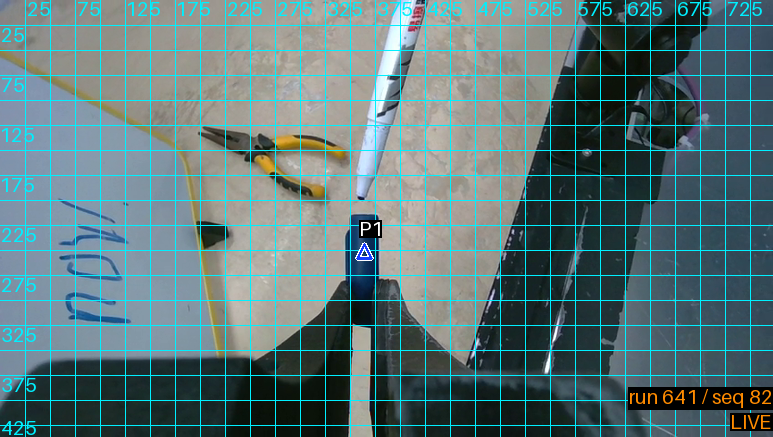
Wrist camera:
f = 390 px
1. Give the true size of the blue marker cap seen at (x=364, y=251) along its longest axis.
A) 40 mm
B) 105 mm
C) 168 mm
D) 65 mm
A)
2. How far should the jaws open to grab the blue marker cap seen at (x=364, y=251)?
12 mm
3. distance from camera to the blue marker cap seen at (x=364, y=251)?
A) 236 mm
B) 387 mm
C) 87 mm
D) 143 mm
D)
